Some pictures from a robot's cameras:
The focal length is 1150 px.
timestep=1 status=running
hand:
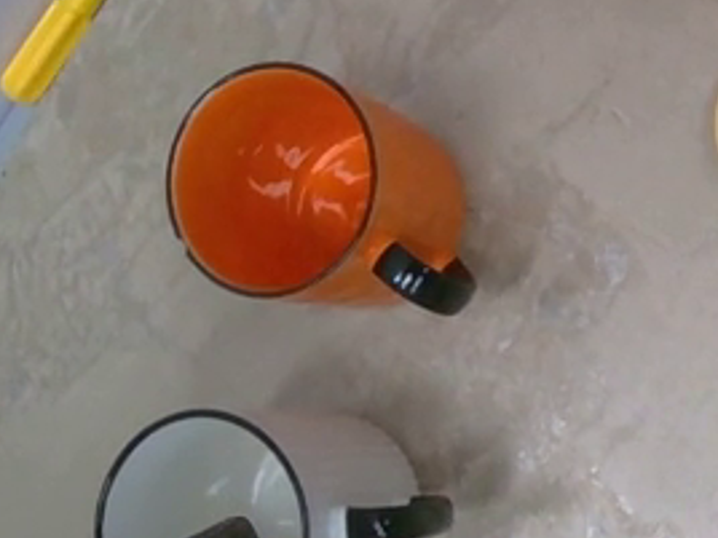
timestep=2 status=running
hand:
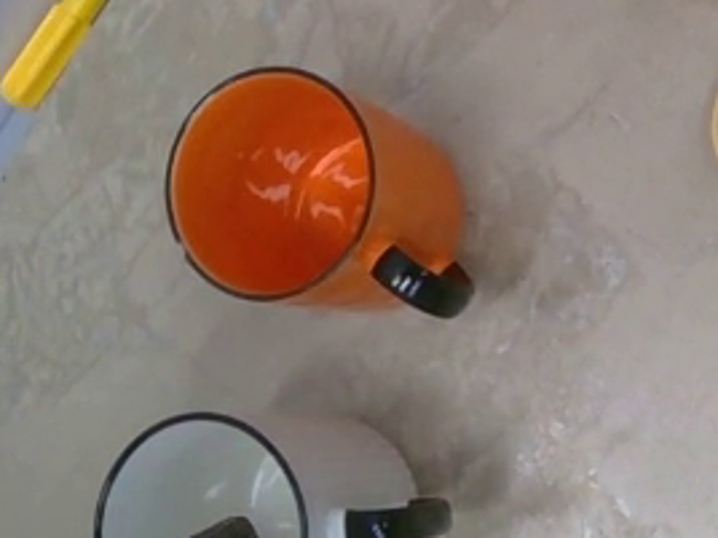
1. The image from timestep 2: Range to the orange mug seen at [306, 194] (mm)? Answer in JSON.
{"result_mm": 513}
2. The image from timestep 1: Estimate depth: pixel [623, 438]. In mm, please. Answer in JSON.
{"result_mm": 457}
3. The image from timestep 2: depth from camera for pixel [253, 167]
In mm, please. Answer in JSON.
{"result_mm": 490}
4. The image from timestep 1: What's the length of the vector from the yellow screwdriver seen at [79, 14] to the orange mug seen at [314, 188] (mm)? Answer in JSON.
{"result_mm": 178}
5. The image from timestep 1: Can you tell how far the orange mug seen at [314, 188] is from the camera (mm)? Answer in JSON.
{"result_mm": 512}
